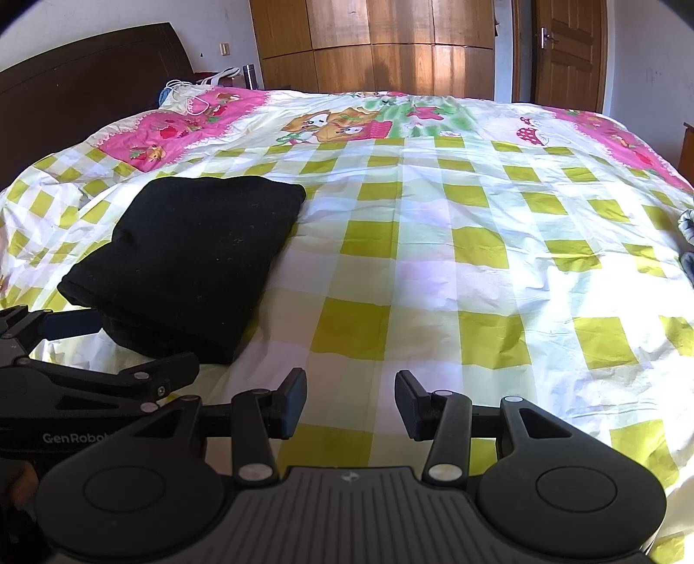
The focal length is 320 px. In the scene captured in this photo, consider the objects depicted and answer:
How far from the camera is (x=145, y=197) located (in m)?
0.319

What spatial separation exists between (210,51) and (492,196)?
6.417 feet

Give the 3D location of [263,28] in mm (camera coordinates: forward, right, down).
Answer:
(1693, -614, -1998)

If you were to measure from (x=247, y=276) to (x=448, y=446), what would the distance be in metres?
0.229

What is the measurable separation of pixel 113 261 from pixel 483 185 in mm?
455

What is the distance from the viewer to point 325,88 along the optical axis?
200.3cm

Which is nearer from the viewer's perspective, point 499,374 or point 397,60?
point 499,374

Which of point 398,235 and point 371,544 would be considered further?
point 398,235

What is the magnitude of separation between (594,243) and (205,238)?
1.358ft

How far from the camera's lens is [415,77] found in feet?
5.921

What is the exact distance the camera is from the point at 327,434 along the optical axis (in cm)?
18.7

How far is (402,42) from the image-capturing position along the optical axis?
164.5 cm

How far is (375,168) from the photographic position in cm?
45.7

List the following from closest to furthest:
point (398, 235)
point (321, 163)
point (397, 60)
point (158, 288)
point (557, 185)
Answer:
1. point (158, 288)
2. point (398, 235)
3. point (557, 185)
4. point (321, 163)
5. point (397, 60)

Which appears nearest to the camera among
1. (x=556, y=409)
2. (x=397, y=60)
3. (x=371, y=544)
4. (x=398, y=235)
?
(x=371, y=544)

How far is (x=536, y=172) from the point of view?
0.427 meters

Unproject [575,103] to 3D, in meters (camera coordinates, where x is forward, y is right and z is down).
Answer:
(1.845, 1.933, -1.670)

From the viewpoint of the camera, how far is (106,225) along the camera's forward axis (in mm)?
458

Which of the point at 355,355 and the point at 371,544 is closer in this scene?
the point at 371,544

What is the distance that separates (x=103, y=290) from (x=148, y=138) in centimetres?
77.7

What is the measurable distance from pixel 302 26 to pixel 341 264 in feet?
7.730

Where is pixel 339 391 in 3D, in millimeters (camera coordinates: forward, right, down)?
(209, -5, 60)

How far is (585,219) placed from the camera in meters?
0.323
